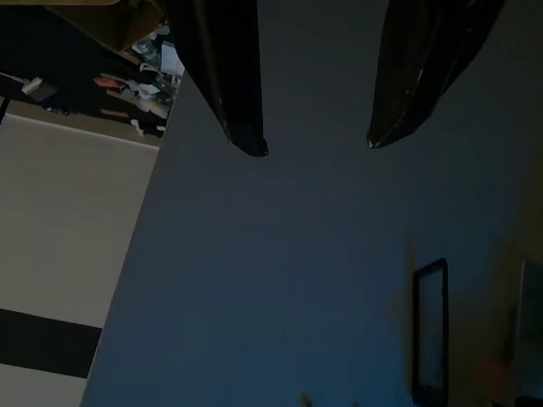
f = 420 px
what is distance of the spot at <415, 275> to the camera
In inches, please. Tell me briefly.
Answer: 15.8 inches from the camera.
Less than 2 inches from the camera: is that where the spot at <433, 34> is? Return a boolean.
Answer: False
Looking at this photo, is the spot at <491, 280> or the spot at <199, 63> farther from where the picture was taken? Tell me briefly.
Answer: Farther: the spot at <491, 280>
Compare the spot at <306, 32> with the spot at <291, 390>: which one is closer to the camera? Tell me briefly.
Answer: Pretty sure it's the spot at <291, 390>.
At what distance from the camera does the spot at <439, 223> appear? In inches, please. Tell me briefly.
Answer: It's 16.5 inches away.
